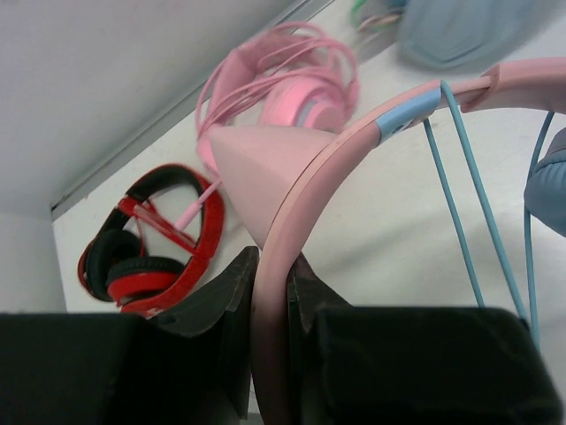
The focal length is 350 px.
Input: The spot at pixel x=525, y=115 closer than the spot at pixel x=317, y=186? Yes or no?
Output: no
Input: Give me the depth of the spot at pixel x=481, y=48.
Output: Somewhere near 29.4 centimeters.
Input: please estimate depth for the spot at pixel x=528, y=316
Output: Roughly 27.7 centimeters from the viewpoint.
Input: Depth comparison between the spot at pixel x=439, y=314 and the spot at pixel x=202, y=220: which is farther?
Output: Probably the spot at pixel x=202, y=220.
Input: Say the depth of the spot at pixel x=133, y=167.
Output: Roughly 51.6 centimeters from the viewpoint.
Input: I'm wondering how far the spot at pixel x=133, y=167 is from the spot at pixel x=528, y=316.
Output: Straight line: 51.1 centimeters.
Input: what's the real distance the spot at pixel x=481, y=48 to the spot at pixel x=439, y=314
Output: roughly 33.9 centimeters
